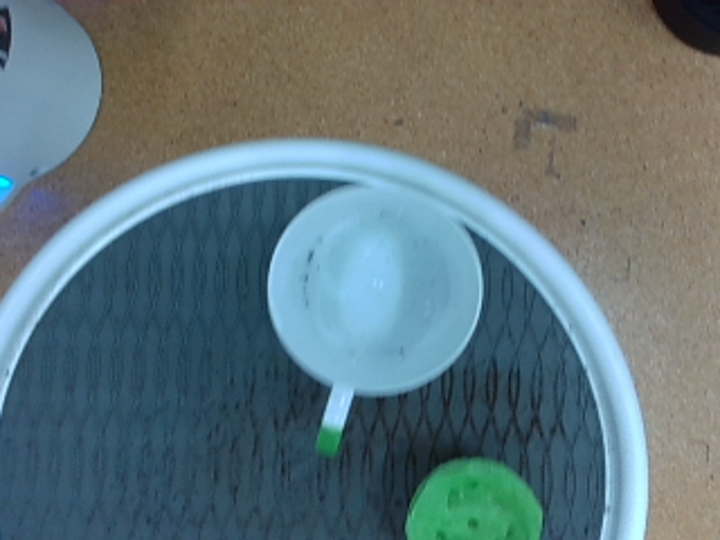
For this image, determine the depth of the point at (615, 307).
487 millimetres.

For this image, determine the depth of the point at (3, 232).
493 millimetres.

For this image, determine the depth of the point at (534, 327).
311 millimetres.

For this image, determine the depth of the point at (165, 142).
497 millimetres.

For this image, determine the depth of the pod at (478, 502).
274 millimetres.

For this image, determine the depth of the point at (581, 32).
501 millimetres.

